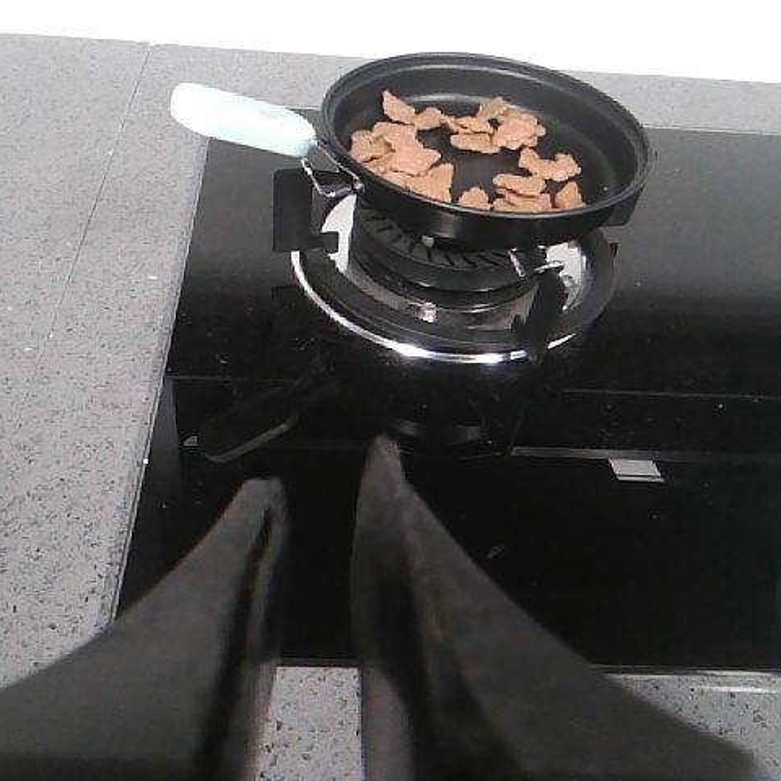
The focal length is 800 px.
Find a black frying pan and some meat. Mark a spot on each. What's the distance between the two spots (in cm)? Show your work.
Black frying pan: pixel (589, 126), depth ≈ 43.4 cm
Meat: pixel (560, 170), depth ≈ 41.8 cm
Offset across the image ≈ 3.4 cm
Depth offset = 43.4 - 41.8 = 1.6 cm
Total distance = sqrt(offset across the image^2 + depth offset^2) = sqrt(3.4^2 + 1.6^2) = 3.8 cm
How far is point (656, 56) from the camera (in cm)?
67.0
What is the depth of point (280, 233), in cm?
41.8
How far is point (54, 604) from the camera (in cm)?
29.8
